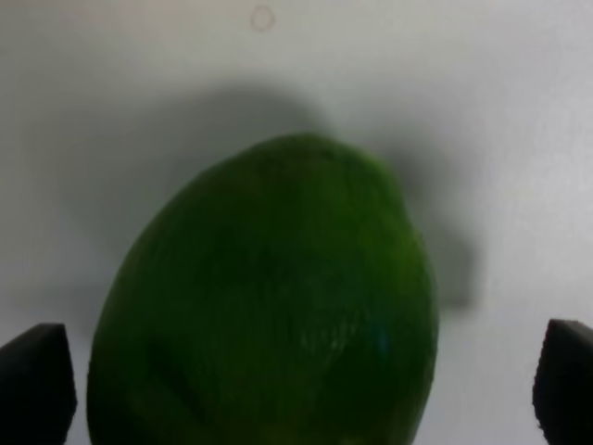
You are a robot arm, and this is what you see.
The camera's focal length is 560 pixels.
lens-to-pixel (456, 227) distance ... 5.3 in
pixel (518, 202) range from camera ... 5.2 in
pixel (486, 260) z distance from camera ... 5.3 in
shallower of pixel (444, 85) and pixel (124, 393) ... pixel (124, 393)
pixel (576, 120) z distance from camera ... 4.9 in
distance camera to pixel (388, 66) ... 4.8 in
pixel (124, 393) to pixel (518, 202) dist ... 3.7 in
